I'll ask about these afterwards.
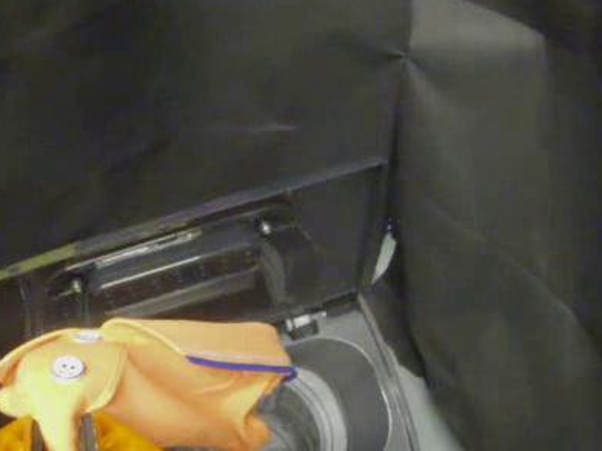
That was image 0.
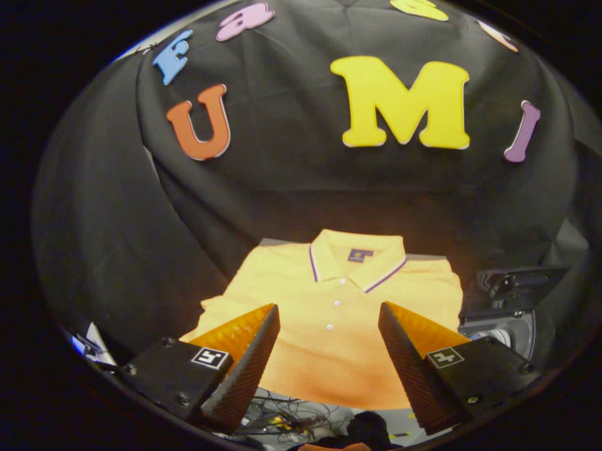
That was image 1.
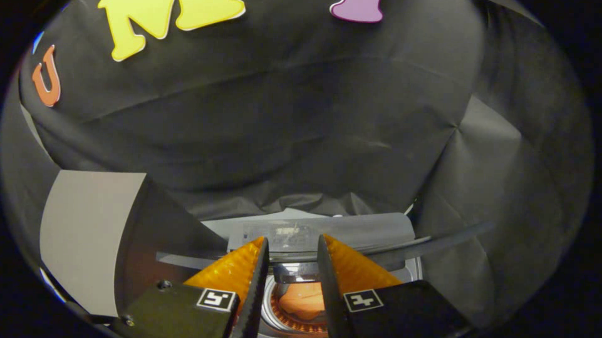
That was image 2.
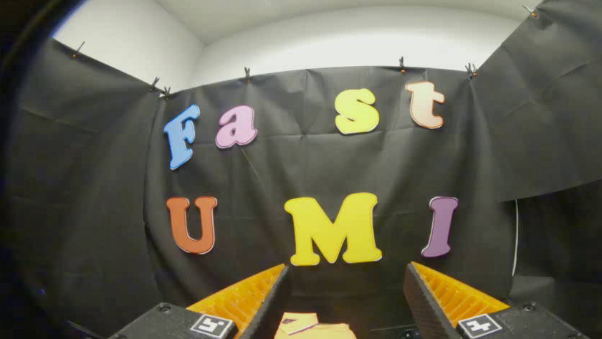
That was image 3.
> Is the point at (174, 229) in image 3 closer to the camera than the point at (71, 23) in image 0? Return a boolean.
False
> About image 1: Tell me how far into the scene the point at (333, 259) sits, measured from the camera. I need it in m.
0.309m.
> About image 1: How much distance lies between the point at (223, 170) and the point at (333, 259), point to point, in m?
0.579m.
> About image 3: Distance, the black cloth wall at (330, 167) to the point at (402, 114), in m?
0.393m.
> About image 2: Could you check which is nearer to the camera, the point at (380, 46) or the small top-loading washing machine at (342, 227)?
The small top-loading washing machine at (342, 227).
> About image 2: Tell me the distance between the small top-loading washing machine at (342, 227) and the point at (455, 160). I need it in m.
0.432m.
